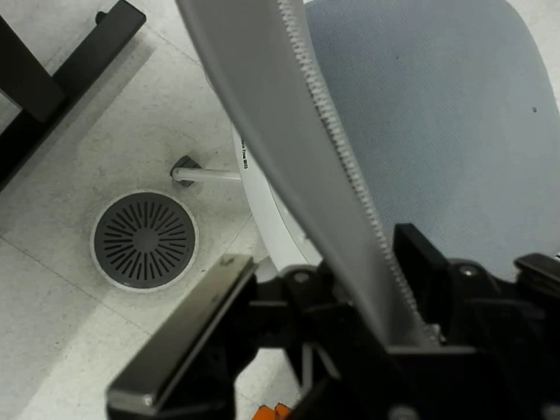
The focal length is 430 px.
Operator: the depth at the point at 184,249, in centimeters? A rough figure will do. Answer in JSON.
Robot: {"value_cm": 105}
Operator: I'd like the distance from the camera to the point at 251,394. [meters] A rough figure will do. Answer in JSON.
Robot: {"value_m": 1.03}
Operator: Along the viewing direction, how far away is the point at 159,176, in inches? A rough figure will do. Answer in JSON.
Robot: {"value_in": 42}
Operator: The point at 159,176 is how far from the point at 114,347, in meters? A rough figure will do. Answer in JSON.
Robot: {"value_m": 0.41}
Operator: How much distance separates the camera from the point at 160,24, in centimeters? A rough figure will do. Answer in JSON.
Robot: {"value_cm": 112}
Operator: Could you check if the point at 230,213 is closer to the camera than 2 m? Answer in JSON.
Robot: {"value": true}
